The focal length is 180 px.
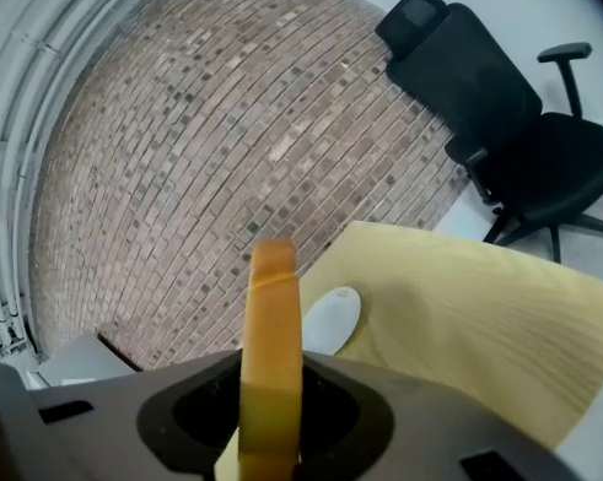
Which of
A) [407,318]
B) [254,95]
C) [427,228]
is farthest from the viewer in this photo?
[427,228]

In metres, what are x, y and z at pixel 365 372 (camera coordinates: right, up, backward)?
(0.031, -0.058, -0.071)

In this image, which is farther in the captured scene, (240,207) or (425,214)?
(425,214)

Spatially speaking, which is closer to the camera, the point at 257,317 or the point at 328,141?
the point at 257,317

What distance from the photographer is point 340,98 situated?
2.368ft

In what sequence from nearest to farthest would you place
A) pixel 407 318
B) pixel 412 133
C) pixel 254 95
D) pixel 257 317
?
pixel 257 317, pixel 407 318, pixel 254 95, pixel 412 133

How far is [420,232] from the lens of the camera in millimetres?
303

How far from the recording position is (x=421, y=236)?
295 millimetres

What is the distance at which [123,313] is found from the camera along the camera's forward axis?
0.808 m

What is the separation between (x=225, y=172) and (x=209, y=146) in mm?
139

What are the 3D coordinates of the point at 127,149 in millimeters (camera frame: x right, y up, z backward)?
(-840, 499, -652)

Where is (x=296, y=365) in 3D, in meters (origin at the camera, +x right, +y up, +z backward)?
(-0.001, -0.055, -0.072)

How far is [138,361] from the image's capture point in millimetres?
889

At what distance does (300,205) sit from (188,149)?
555 mm

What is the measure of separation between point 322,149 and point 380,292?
656mm

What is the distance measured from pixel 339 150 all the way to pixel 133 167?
0.971 metres

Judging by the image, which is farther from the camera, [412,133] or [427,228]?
[427,228]

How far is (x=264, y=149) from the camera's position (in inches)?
28.76

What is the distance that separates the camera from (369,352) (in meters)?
0.215

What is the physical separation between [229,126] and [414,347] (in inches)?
35.46

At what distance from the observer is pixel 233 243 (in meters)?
0.788

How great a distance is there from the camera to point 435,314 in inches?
7.20

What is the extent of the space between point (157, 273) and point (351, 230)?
941mm
